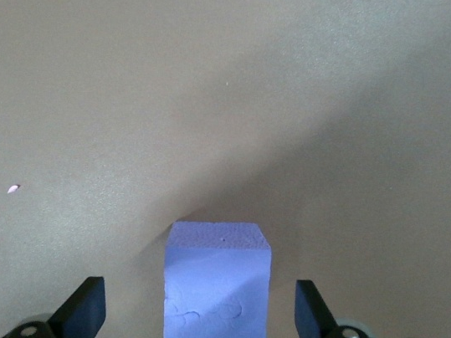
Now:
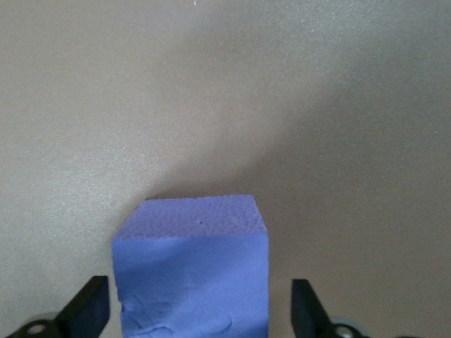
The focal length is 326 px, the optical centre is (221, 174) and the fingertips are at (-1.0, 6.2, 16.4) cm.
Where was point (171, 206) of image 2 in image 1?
[197, 227]
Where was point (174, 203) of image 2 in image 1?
[199, 225]
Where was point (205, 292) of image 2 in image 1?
[225, 288]
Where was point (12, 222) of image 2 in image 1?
[67, 232]
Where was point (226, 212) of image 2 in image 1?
[240, 234]
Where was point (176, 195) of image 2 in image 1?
[199, 218]
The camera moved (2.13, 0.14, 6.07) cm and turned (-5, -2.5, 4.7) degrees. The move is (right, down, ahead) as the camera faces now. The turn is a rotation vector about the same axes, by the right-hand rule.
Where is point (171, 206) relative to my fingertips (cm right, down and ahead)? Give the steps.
Same point in image 1: (197, 227)
Lens distortion: small
With the camera's turn undone = (197, 227) rotated by (5, 2.5, -4.7) degrees = (215, 199)
Shift in x = 215 - 171 = 44 px
Pixels from centre = 215 - 221 = -6 px
Depth = (focal length · move right - pixels from centre · move ahead) / shift = (326 · 2.13 - (-6) · 6.07) / 44 = (694.38 - (-36.42)) / 44 = 730.8 / 44 = 16.6 cm
Right of the camera = (x - centre x) · depth / focal length = (171 - 221) · 16.6 / 326 = -2.5 cm
Down from the camera = (y - centre y) · depth / focal length = (206 - 174) · 16.6 / 326 = 1.6 cm
From the fingertips = (right, down, depth) - fingertips = (-2.5, 1.6, 16.6) - (-1.0, 6.2, 16.4) = (-1.5, -4.6, 0.2) cm
Would the fingertips close on that exact spot? no
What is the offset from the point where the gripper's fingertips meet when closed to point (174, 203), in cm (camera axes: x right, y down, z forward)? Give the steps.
Same point in image 1: (199, 225)
Lens distortion: small
With the camera's turn undone = (199, 225) rotated by (5, 2.5, -4.7) degrees = (216, 197)
Shift in x = 216 - 174 = 42 px
Pixels from centre = 216 - 221 = -5 px
Depth = (focal length · move right - pixels from centre · move ahead) / shift = (326 · 2.13 - (-5) · 6.07) / 42 = (694.38 - (-30.35)) / 42 = 724.73 / 42 = 17.3 cm
Right of the camera = (x - centre x) · depth / focal length = (174 - 221) · 17.3 / 326 = -2.5 cm
Down from the camera = (y - centre y) · depth / focal length = (203 - 174) · 17.3 / 326 = 1.5 cm
From the fingertips = (right, down, depth) - fingertips = (-2.5, 1.5, 17.3) - (-1.0, 6.2, 16.4) = (-1.5, -4.7, 0.9) cm
Would the fingertips close on that exact spot? no
